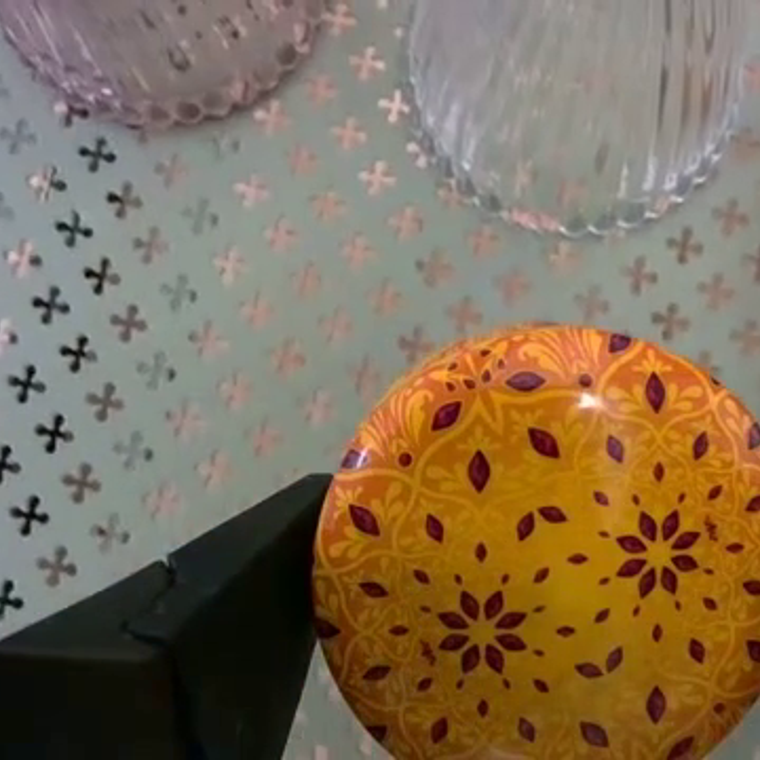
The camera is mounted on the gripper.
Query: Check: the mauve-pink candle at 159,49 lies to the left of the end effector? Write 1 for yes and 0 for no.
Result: 1
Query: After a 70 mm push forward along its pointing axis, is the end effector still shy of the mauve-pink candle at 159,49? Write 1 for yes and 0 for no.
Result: 0
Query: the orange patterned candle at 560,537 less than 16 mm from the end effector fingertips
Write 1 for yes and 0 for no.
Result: 0
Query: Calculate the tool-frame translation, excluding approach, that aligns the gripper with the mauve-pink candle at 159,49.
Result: 72 mm to the left, then 71 mm up
